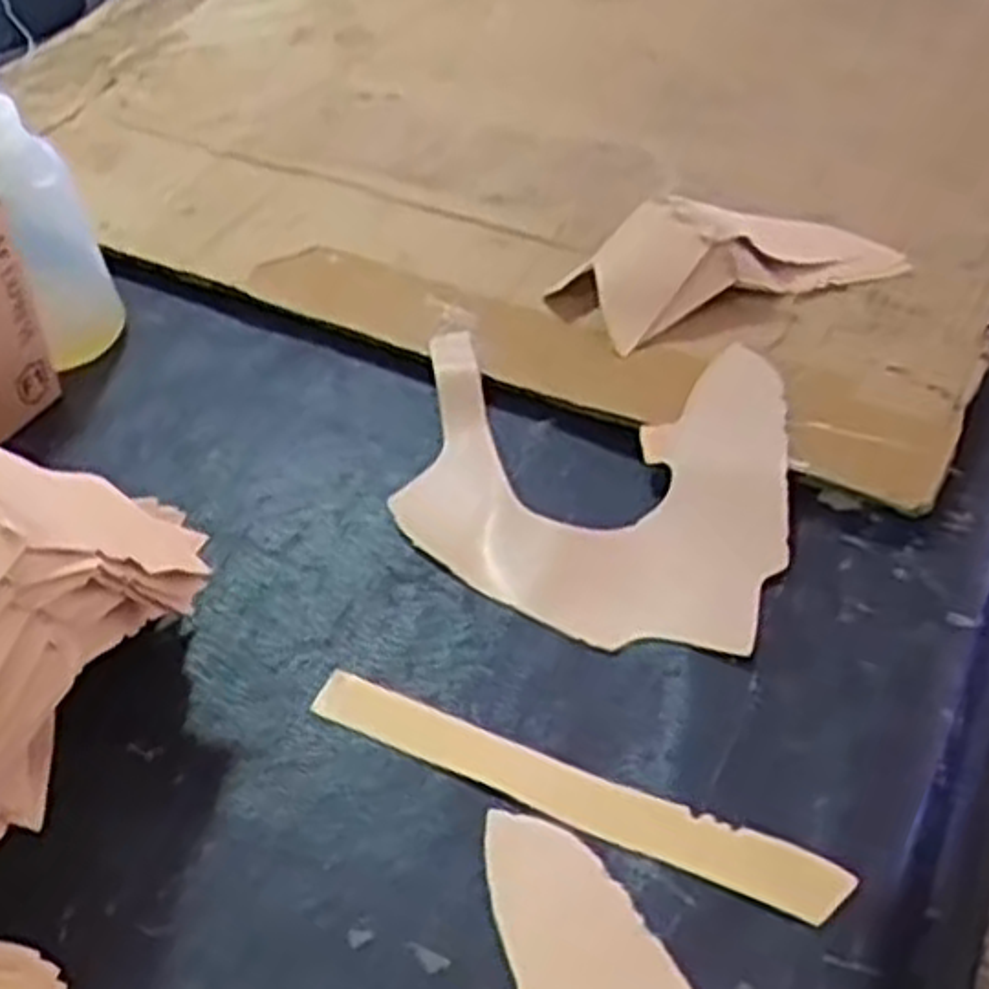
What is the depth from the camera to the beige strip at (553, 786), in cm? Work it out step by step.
Edge pixels: (320, 689), (842, 902)
Actual size parallel to the image plane ≈ 18.2 cm
Size in the image = sqrt((842 - 320)^2 + (902 - 689)^2) = 564 px
Focal length ≈ 1180 px
Distance = focal length * actual size / size in the image = 1180 * 18.2 / 564 = 38.1 cm
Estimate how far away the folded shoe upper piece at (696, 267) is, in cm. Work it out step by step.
Edge pixels: (610, 341), (904, 255)
Actual size parallel to the image plane ≈ 14.1 cm
Size in the image = sqrt((904 - 610)^2 + (341 - 255)^2) = 306 px
Distance = focal length * actual size / size in the image = 1180 * 14.1 / 306 = 54.4 cm
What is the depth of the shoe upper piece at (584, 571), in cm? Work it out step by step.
Edge pixels: (388, 500), (788, 497)
Actual size parallel to the image plane ≈ 16.0 cm
Size in the image = sqrt((788 - 388)^2 + (500 - 497)^2) = 400 px
Distance = focal length * actual size / size in the image = 1180 * 16.0 / 400 = 47.2 cm
